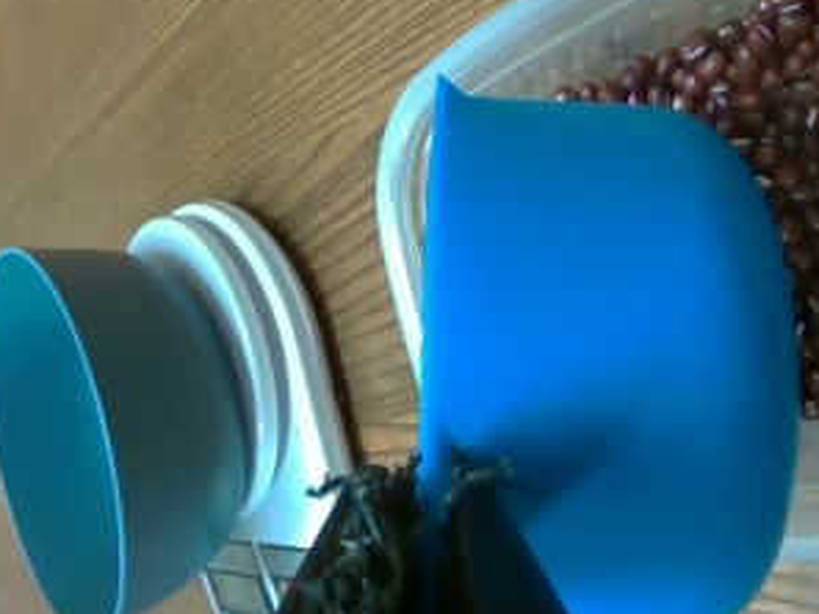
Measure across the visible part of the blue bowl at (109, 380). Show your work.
Real span ≈ 14.1 cm
Opposite edges: (87, 250), (146, 608)
Apparent span = √((146 − 87)² + (608 − 250)²) = 363 px
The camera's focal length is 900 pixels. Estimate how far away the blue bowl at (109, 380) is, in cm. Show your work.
Depth = focal length × real span ÷ apparent span = 900 × 14.1 ÷ 363 = 35.0 cm
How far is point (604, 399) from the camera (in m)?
0.102
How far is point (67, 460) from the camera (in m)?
0.445
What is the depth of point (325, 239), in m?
0.383
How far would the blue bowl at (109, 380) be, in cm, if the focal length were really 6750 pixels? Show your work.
Depth = focal length × real span ÷ apparent span = 6750 × 14.1 ÷ 363 = 262.2 cm
